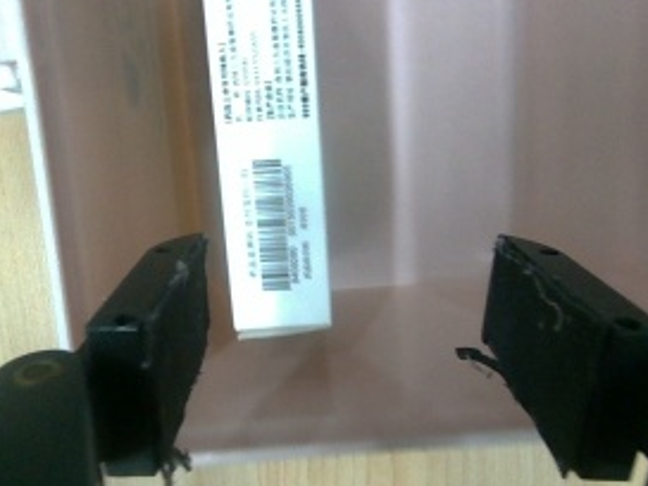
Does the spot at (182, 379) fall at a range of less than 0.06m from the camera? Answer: no
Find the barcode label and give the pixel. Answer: (272, 227)
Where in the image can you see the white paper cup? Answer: no white paper cup in view
